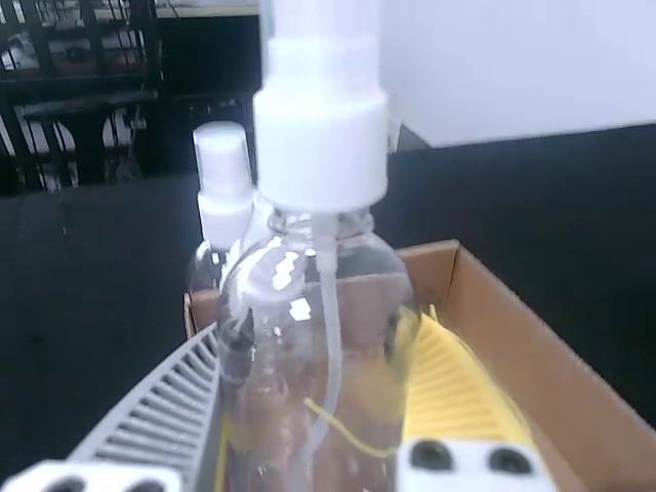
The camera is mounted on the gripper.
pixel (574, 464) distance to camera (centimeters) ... 23.1
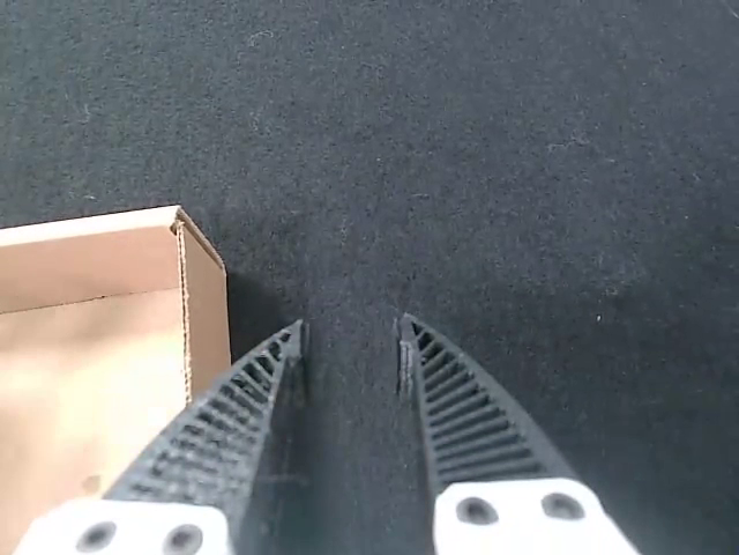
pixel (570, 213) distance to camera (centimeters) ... 21.9
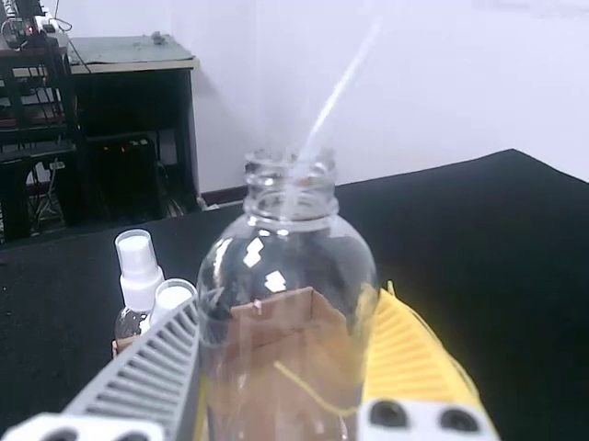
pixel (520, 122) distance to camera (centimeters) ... 80.3
